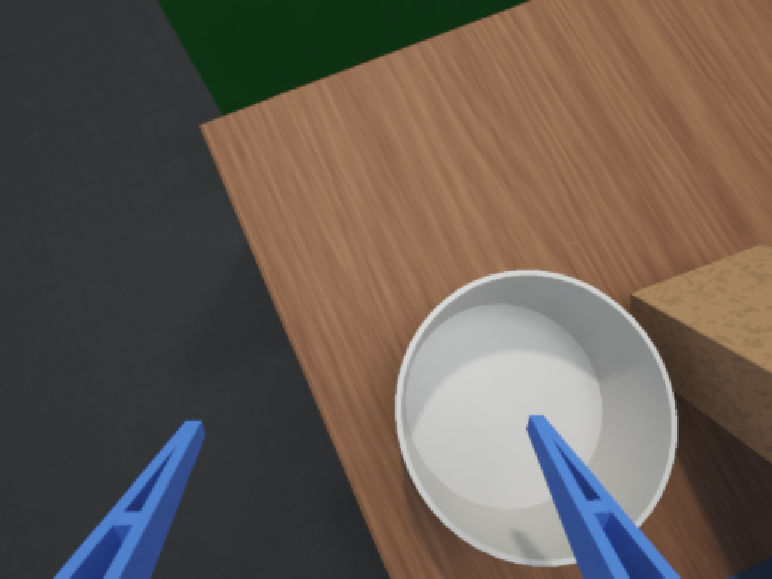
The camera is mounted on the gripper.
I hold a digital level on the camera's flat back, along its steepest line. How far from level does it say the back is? ~11 degrees
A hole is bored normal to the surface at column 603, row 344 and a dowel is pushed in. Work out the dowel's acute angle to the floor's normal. ~81 degrees
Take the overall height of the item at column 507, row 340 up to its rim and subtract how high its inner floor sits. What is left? ~3.9cm
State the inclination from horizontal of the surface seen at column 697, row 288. ~52 degrees
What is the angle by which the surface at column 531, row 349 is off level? ~0 degrees
